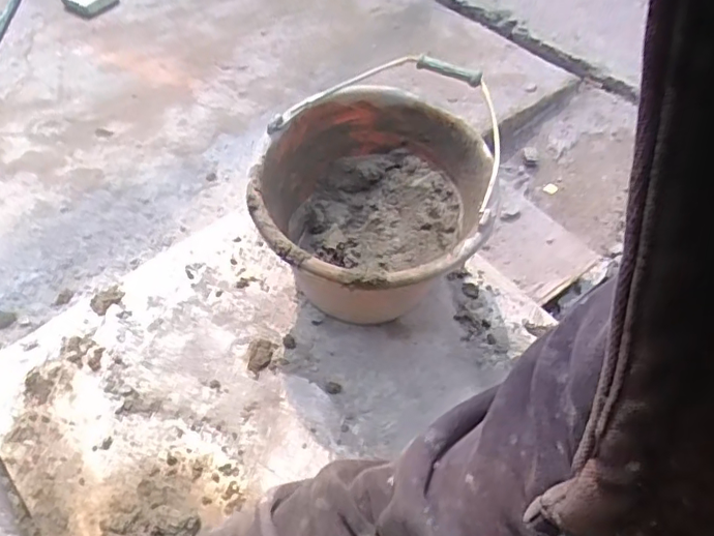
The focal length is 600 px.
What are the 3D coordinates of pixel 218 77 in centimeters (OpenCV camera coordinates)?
(-25.3, -34.9, 109.3)

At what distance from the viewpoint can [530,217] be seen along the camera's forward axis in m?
0.865

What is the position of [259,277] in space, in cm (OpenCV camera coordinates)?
(-12.9, 1.3, 79.0)

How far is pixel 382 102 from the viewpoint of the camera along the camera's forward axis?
73.0 centimetres

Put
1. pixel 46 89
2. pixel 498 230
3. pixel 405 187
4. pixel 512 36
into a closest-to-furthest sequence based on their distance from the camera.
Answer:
pixel 405 187, pixel 498 230, pixel 46 89, pixel 512 36

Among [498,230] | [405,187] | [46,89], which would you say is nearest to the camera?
[405,187]

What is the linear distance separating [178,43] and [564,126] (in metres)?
0.734

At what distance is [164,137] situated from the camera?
38.89 inches

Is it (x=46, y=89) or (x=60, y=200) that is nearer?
(x=60, y=200)

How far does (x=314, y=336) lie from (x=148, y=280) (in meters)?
0.234

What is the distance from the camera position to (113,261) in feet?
2.733

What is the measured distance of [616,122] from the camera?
104.9 cm

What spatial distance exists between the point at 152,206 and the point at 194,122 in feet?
0.636

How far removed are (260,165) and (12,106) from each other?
2.227 feet

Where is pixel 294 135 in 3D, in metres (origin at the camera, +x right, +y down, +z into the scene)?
(-0.074, -0.158, 0.708)

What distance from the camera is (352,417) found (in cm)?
69.6

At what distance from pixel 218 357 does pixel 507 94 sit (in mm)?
663

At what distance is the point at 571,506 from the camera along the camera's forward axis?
17.7 cm

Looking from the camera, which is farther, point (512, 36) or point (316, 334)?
point (512, 36)

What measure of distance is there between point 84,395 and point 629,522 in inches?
26.15

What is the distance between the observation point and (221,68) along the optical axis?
3.629 feet

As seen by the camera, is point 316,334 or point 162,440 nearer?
point 162,440

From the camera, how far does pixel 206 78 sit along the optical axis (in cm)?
109.6
